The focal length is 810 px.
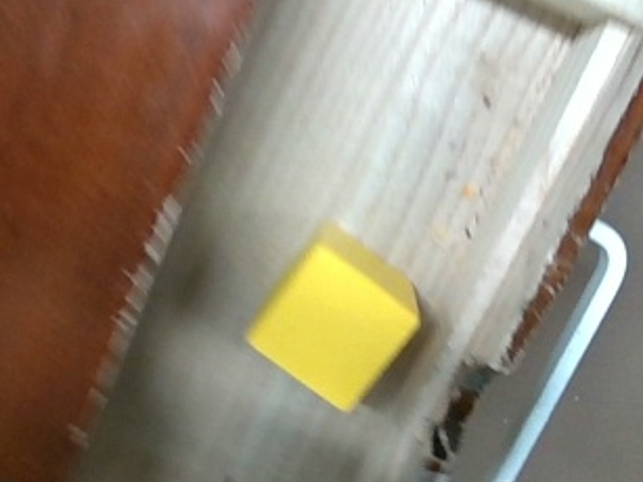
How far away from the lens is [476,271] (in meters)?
0.326

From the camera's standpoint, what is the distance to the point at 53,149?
0.866 feet

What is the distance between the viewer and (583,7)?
296mm

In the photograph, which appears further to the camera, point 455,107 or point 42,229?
point 455,107

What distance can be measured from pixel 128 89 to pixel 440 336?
0.159 metres

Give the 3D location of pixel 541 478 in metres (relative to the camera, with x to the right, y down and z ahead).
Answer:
(0.132, 0.143, 0.498)

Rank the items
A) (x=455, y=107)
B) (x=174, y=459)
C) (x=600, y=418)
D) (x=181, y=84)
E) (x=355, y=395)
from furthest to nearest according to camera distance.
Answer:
(x=600, y=418) → (x=174, y=459) → (x=455, y=107) → (x=355, y=395) → (x=181, y=84)

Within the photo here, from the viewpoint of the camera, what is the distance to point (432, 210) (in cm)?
34.9

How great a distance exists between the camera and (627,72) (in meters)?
0.281

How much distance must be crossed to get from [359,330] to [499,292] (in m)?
0.055

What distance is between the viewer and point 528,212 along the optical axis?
0.308 metres

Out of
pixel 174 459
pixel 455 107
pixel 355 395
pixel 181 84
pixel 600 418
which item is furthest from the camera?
pixel 600 418

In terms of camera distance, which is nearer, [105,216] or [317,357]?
[105,216]

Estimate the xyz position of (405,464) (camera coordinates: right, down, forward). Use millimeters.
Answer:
(32, 86, 319)

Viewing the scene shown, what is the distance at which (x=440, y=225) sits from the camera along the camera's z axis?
1.150ft

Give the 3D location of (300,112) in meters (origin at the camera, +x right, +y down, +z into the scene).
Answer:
(-0.009, -0.055, 0.341)

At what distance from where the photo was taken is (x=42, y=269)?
273 millimetres

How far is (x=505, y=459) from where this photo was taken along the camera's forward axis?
0.345 meters

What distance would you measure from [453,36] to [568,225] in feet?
0.327

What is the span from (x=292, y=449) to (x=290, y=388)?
29 millimetres

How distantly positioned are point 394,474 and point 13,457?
14.3 cm

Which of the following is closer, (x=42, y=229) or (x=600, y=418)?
(x=42, y=229)

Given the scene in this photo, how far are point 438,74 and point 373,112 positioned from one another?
0.031 m
